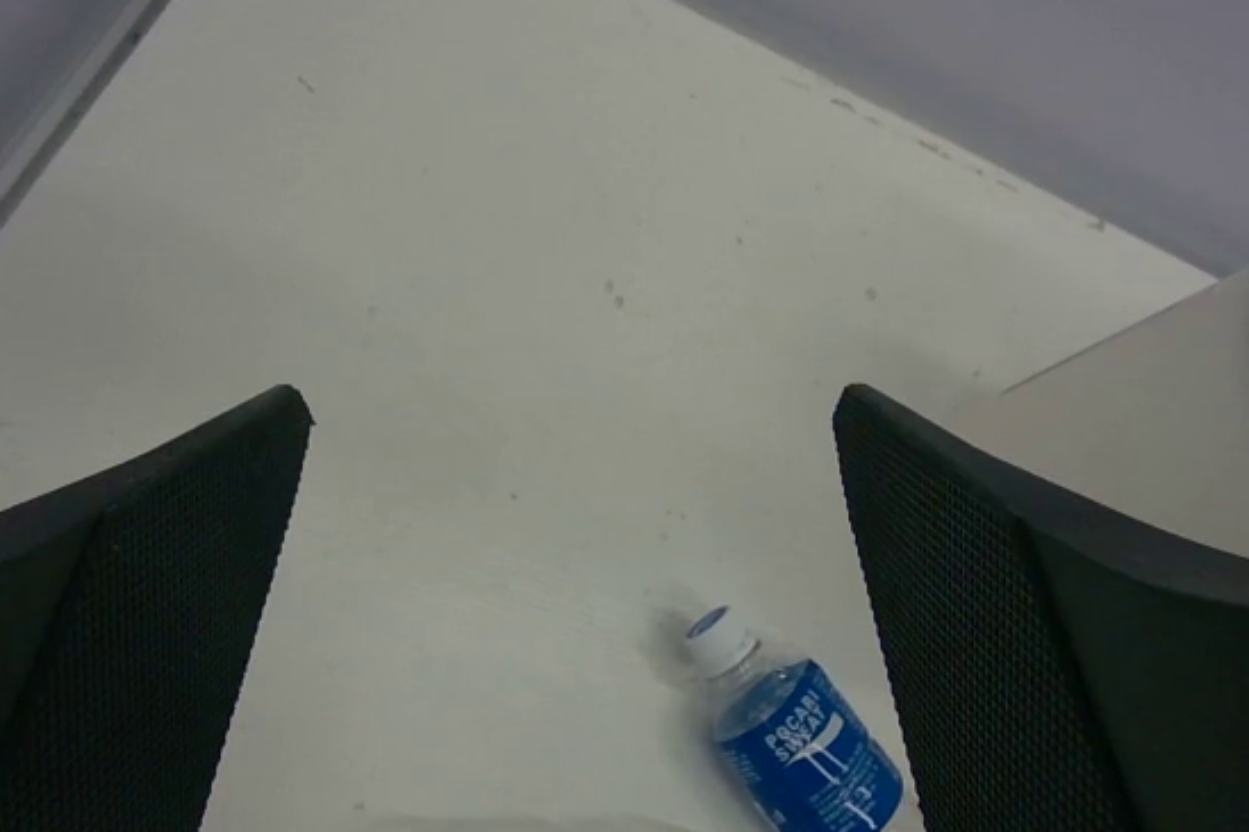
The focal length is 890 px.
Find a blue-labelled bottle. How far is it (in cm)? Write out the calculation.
Pixel: (792, 742)
Endpoints: (737, 779), (844, 701)
Apparent span = √((844 - 737)² + (779 - 701)²) = 132 px
Actual span ≈ 6.1 cm
Depth = focal length · actual span / apparent span = 890 · 6.1 / 132 = 41.1 cm
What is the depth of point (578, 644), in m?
0.440
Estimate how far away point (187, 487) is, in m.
0.109
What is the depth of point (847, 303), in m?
0.576
